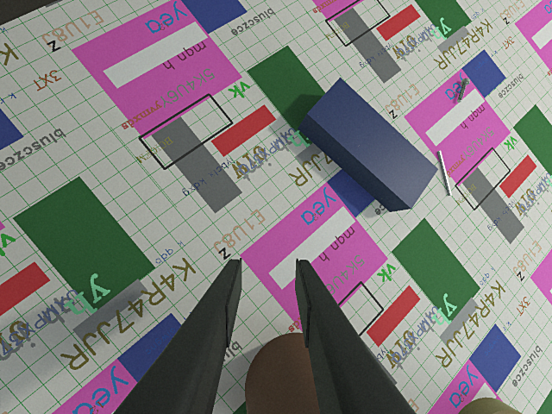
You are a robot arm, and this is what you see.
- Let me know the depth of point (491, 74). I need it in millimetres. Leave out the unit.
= 278
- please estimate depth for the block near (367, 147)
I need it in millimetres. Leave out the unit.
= 203
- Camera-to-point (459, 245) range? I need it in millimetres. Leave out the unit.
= 241
